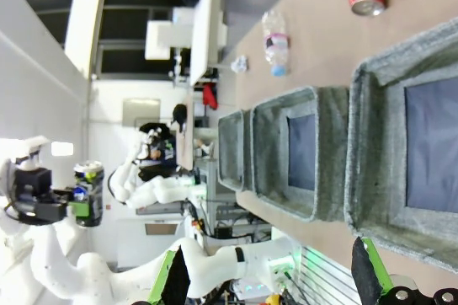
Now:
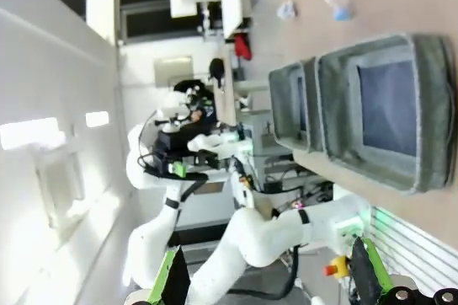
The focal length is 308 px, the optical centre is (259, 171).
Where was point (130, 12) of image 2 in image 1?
[107, 47]
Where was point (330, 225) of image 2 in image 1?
[263, 262]
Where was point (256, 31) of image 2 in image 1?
[221, 82]
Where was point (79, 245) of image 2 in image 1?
[31, 270]
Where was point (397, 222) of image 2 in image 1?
[325, 261]
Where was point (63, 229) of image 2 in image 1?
[17, 250]
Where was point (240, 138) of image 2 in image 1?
[196, 183]
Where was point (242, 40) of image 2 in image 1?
[210, 90]
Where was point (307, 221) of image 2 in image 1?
[242, 258]
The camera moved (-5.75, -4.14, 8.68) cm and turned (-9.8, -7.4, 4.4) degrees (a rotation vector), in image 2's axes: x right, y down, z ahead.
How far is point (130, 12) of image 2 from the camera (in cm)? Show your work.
Same point in image 1: (107, 47)
Lens distortion: too large to triangulate
Depth ≈ 492.3 cm
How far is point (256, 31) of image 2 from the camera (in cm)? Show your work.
Same point in image 1: (221, 82)
Lens distortion: too large to triangulate
Depth ≈ 434.3 cm
